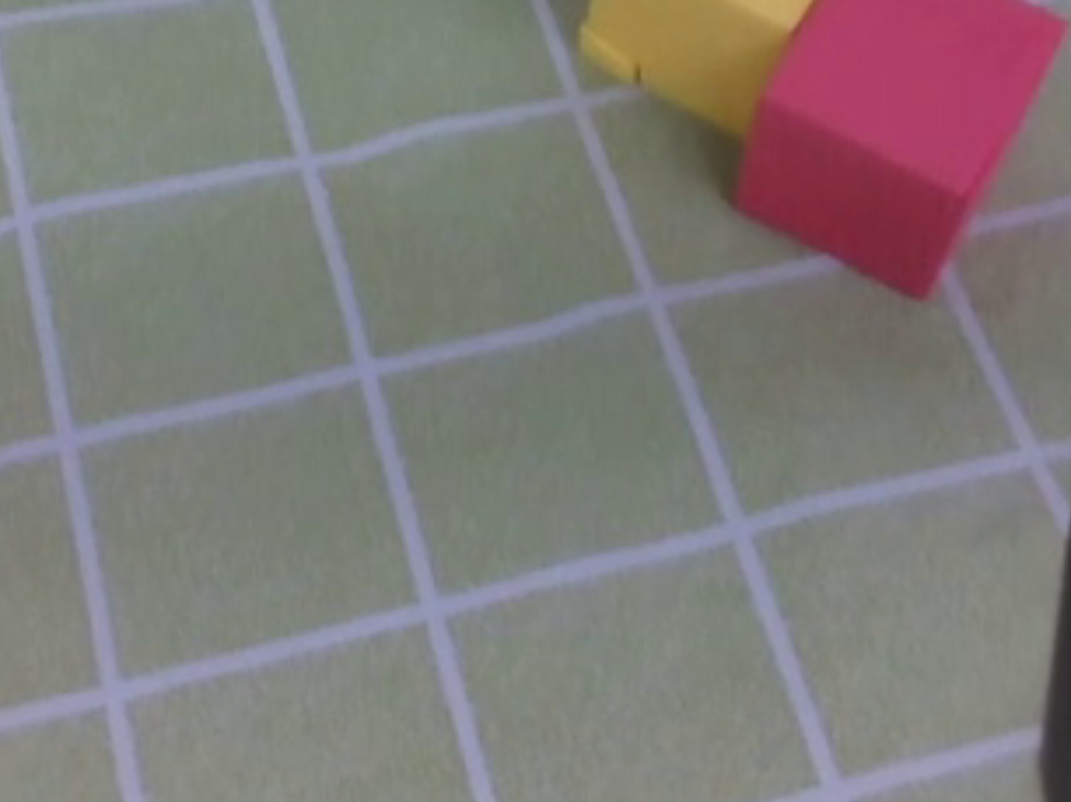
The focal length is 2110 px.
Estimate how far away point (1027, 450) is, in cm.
33.4
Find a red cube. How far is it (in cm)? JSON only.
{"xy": [894, 103], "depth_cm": 32.7}
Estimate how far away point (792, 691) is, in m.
0.314
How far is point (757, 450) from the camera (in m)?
0.334
